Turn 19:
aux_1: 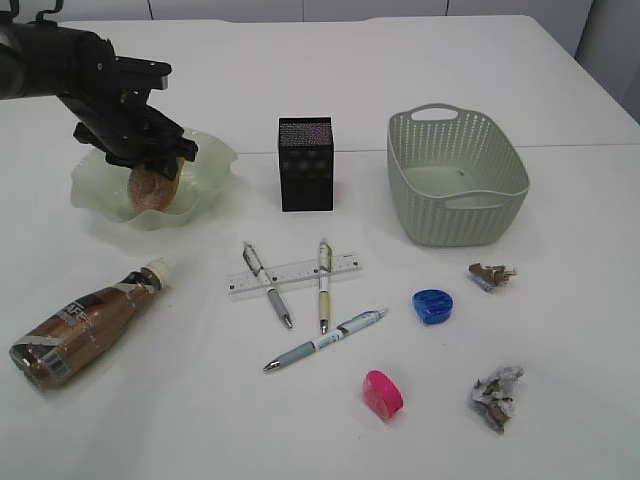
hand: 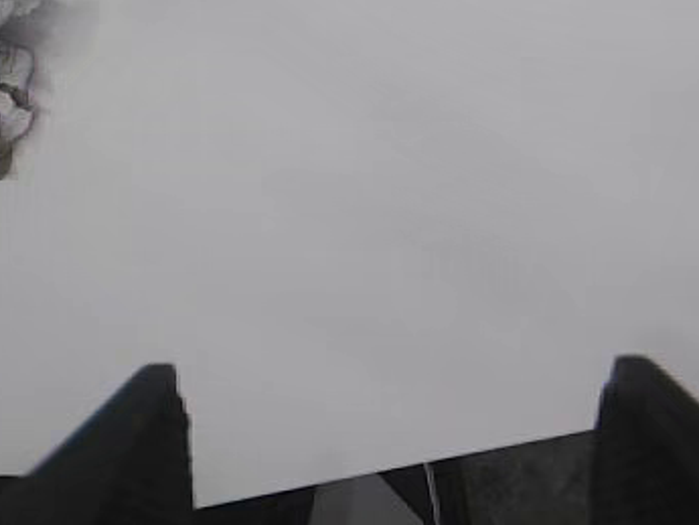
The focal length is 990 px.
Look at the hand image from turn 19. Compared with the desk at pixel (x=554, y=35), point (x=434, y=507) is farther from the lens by 68.8 cm.
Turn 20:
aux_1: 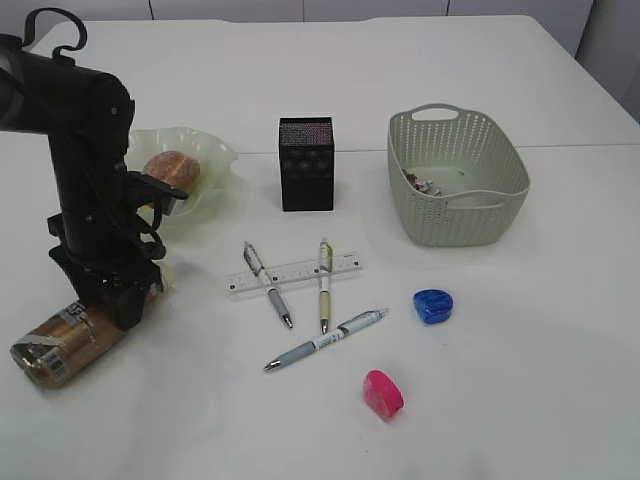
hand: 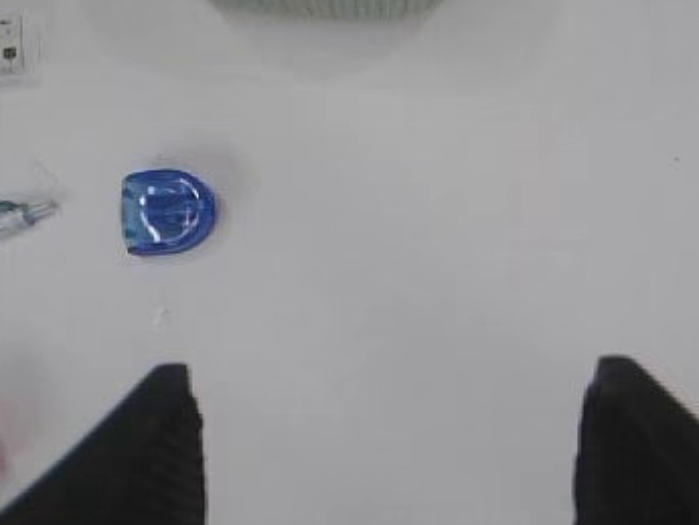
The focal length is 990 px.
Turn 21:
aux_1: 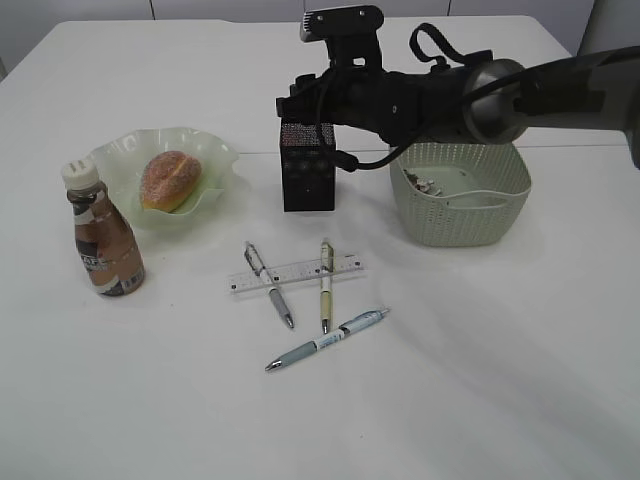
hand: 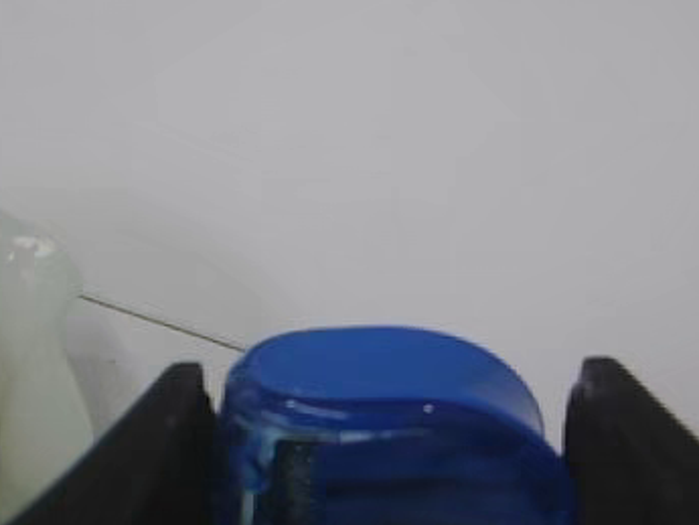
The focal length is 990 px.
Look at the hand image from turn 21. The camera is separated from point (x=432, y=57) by 46.1 cm.
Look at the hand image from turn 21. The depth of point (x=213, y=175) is 41.4 cm.
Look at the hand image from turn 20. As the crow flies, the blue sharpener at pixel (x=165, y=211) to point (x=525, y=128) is 16.8 cm.
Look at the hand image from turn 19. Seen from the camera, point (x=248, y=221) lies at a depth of 32.7 cm.
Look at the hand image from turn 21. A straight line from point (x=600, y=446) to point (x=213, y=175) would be 32.8 cm long.
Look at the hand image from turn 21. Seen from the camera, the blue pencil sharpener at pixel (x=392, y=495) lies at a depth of 10.9 cm.
